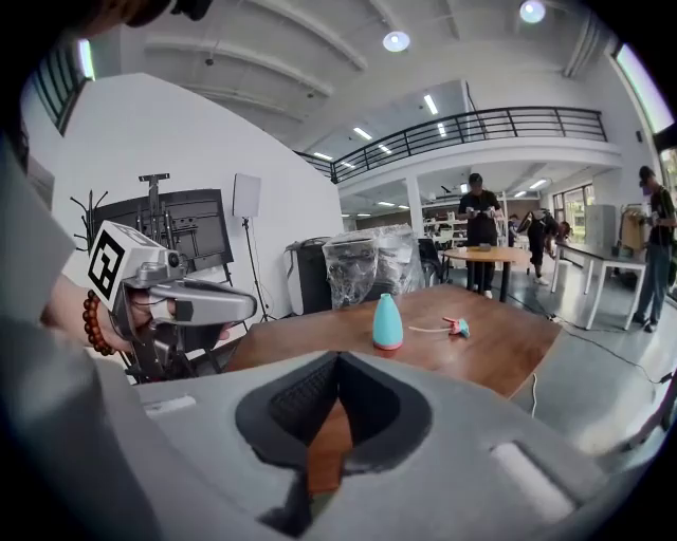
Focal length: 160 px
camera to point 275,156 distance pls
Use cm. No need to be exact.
171

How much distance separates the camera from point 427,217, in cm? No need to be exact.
361

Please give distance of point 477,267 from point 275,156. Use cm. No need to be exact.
287

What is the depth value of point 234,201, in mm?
1164

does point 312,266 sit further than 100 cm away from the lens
yes

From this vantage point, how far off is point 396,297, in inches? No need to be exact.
28

